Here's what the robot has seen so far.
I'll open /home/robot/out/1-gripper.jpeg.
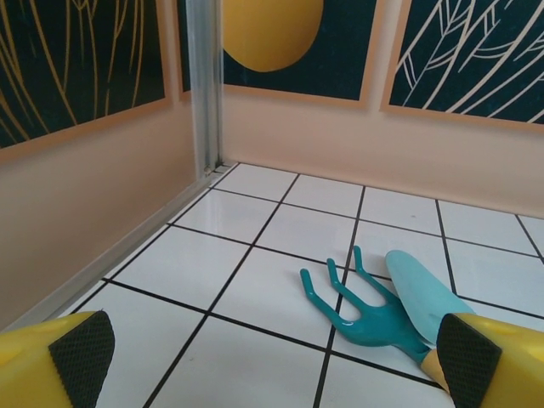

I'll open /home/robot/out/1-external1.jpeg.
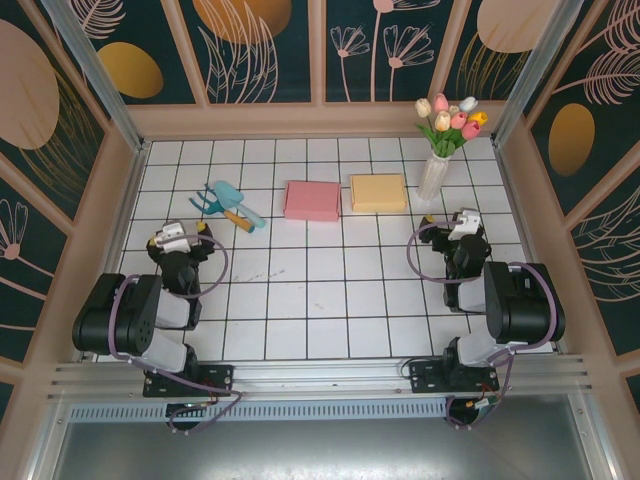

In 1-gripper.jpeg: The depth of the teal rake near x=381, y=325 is 260 millimeters.
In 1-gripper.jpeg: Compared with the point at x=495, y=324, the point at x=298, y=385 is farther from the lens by 143 millimeters.
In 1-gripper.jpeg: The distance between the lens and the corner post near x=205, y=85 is 518 millimeters.
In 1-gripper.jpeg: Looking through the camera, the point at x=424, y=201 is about 463 millimeters away.
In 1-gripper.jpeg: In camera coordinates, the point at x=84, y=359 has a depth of 81 millimeters.
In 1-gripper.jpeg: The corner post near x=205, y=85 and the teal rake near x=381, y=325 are 423 millimeters apart.
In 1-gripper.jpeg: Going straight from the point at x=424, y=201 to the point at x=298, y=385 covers 333 millimeters.
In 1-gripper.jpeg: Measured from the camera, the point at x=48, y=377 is 69 millimeters away.
